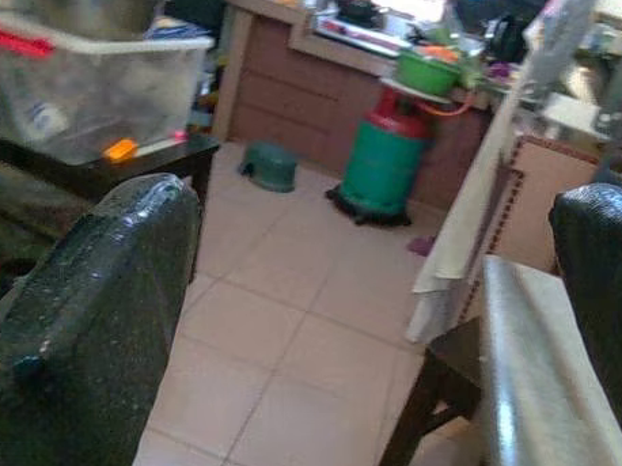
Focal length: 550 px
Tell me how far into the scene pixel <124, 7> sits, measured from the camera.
105.1 cm

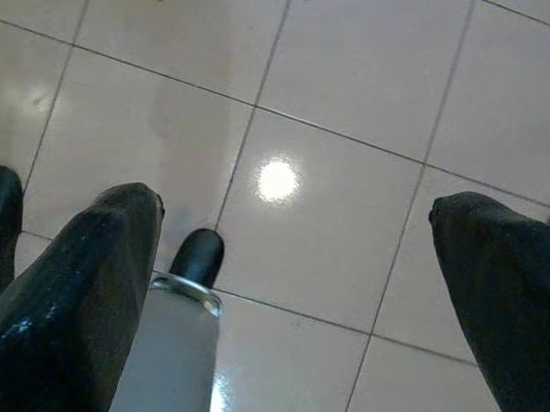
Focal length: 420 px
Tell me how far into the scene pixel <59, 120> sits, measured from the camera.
60.3 cm

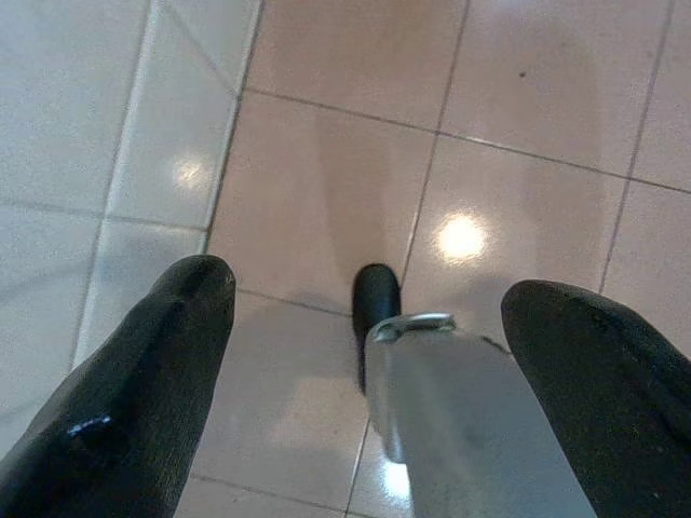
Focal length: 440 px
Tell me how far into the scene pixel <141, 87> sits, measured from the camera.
37.8 cm

